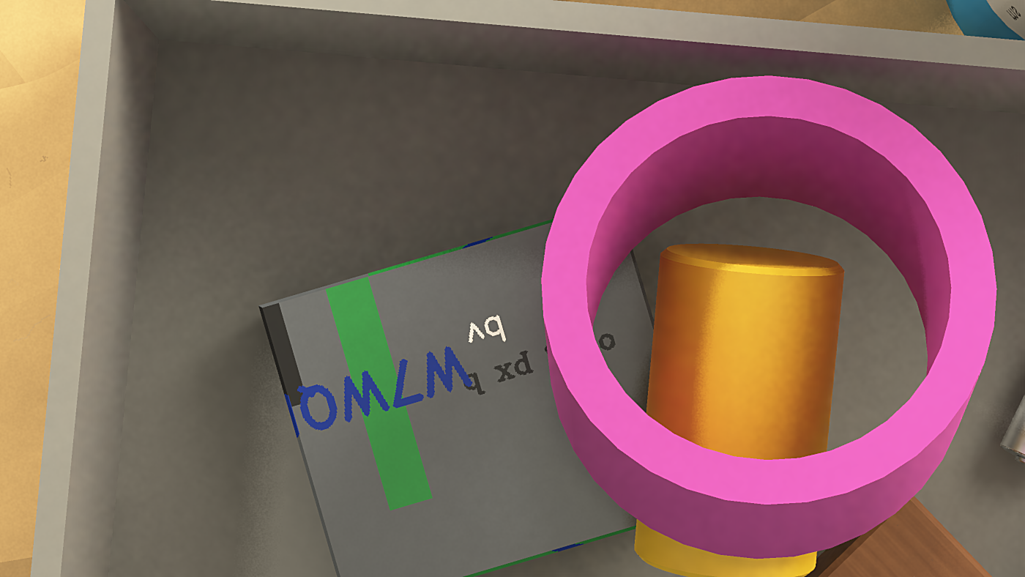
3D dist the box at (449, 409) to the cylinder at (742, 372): 8.1 cm.
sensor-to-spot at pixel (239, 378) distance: 65.6 cm.
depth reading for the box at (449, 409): 62.9 cm.
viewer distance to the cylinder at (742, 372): 58.1 cm.
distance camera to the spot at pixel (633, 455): 54.1 cm.
